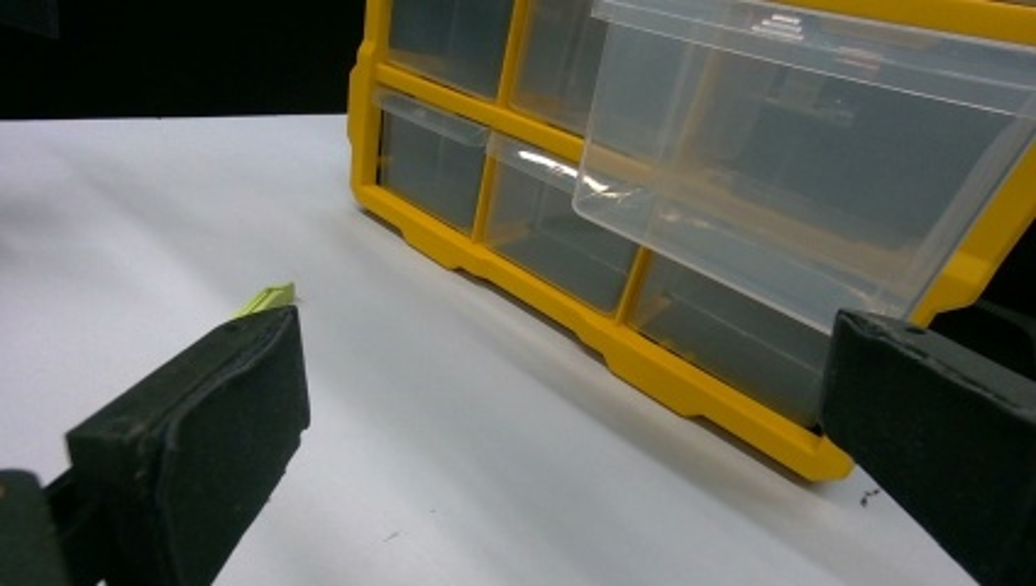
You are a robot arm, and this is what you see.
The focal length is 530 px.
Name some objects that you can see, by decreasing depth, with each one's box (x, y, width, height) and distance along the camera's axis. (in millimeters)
- yellow-green object: [347, 0, 689, 481]; 351 mm
- yellow storage drawer cabinet: [349, 0, 687, 481]; 236 mm

